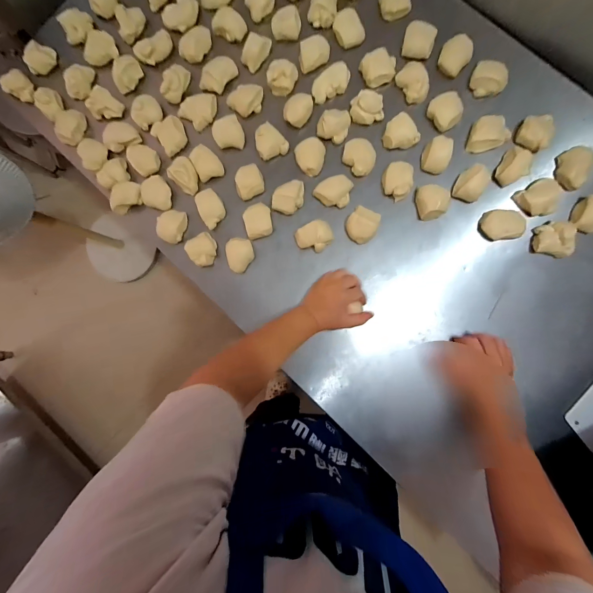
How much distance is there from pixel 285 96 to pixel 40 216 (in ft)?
3.316

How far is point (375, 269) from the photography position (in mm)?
585

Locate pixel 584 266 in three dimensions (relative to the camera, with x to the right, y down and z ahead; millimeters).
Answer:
(540, -55, 553)

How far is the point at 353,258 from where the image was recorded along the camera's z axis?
0.585 m

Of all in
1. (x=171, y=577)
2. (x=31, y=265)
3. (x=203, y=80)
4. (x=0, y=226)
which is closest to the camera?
(x=171, y=577)

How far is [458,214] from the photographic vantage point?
572 mm

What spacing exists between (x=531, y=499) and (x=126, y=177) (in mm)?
875

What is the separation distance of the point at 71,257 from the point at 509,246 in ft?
5.740

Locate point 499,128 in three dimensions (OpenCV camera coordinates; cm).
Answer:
(39.0, -32.2, 56.5)

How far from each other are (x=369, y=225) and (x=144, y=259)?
4.450ft

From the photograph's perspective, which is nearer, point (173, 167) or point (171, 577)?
point (171, 577)

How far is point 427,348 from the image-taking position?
58.6 centimetres

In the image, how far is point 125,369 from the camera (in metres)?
1.624

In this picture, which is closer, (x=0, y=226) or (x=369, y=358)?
(x=369, y=358)

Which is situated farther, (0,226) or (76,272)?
(76,272)

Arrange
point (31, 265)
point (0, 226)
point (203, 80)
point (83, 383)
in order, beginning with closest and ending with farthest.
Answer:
point (203, 80) < point (0, 226) < point (31, 265) < point (83, 383)

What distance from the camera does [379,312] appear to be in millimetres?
590

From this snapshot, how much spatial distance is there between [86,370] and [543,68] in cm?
206.0

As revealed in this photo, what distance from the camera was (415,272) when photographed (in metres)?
0.587

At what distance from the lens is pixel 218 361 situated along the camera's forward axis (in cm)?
37.3

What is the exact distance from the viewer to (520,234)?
21.64 inches

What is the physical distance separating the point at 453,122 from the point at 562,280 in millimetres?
365

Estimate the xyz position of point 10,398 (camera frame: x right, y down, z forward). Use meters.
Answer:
(-1.290, 0.459, 1.332)
